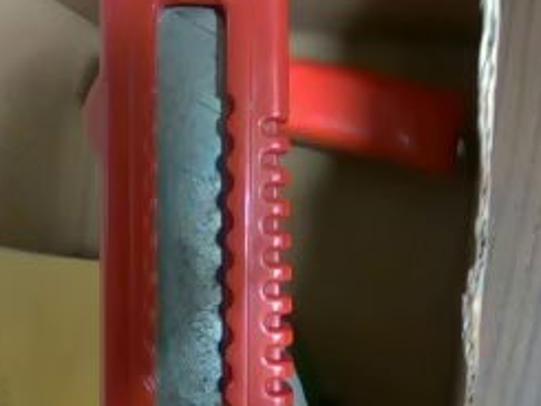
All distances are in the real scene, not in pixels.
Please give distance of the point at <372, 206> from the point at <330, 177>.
1.6 cm.
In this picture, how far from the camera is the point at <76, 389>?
14.8 cm.
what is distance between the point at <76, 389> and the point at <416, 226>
11.5 cm.
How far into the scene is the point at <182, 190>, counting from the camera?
8.4 cm.
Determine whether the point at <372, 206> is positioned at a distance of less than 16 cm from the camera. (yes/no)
No.
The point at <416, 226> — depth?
22.0 cm.
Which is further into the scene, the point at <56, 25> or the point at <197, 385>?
The point at <56, 25>.
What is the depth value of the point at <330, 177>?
22.9 cm.
